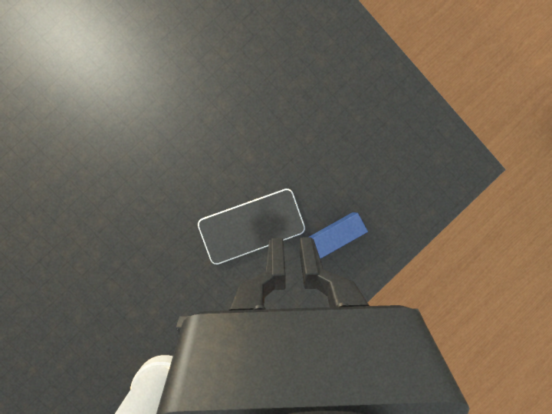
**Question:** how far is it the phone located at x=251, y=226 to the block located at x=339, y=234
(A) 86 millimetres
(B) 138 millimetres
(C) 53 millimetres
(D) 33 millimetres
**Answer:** B

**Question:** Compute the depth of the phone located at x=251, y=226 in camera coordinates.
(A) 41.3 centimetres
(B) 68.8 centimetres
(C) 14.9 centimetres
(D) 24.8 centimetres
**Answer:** A

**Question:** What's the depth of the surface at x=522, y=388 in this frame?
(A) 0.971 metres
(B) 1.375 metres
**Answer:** B

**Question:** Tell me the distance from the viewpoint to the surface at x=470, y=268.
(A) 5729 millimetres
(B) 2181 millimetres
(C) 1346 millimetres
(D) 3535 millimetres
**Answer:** C

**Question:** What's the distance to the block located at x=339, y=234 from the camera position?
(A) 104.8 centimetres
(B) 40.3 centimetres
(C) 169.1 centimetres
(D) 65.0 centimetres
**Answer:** B

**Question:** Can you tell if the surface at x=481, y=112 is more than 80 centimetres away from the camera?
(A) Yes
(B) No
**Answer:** A

